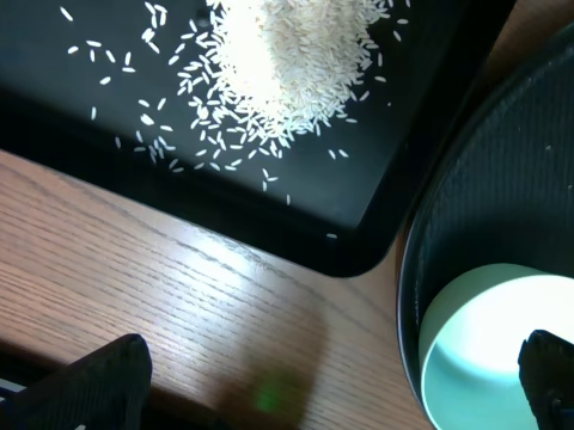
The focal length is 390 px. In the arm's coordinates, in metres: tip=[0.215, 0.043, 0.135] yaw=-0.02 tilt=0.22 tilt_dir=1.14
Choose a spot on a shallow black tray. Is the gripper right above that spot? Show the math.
Shallow black tray: at (26, 87)
Spot straight below the gripper: (314, 210)
Error right in the picture ≈ -0.152 m
Error up in the picture ≈ 0.069 m
Picture right, in the arm's axes = (cos(yaw), sin(yaw)) = (cos(-0.02), sin(-0.02)) = (1.000, -0.020)
Picture up, in the arm's axes = (-sin(yaw), cos(yaw)) = (0.020, 1.000)
Move = error right × picture right + error up × picture up = -0.152 × (1.000, -0.020) + 0.069 × (0.020, 1.000) = (-0.151, 0.072) m
Target = tip + move = (0.215, 0.043) + (-0.151, 0.072) = (0.064, 0.115) m
Length of the move = √((-0.151)² + 0.072²) = 0.167 m
Lined up (within 0.02 m)? 0.167 ≥ 0.02, so no
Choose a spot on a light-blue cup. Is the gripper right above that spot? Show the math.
Light-blue cup: at (505, 300)
Spot straight below the gripper: (314, 210)
Error right in the picture ≈ 0.124 m
Error up in the picture ≈ -0.060 m
Picture right, in the arm's axes = (cos(yaw), sin(yaw)) = (cos(-0.02), sin(-0.02)) = (1.000, -0.020)
Picture up, in the arm's axes = (-sin(yaw), cos(yaw)) = (0.020, 1.000)
Move = error right × picture right + error up × picture up = 0.124 × (1.000, -0.020) + (-0.060) × (0.020, 1.000) = (0.123, -0.062) m
Target = tip + move = (0.215, 0.043) + (0.123, -0.062) = (0.338, -0.019) m
Length of the move = √(0.123² + (-0.062)²) = 0.138 m
Lined up (within 0.02 m)? 0.138 ≥ 0.02, so no
